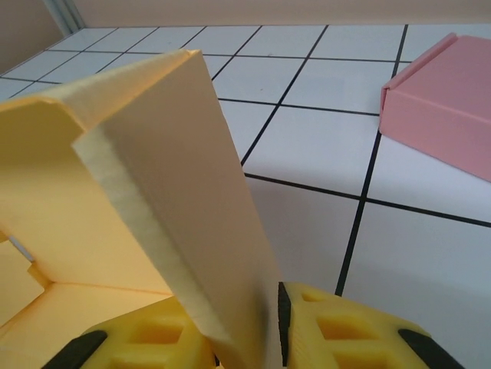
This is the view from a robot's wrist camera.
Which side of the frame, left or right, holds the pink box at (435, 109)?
right
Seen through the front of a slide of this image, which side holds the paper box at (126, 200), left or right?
left
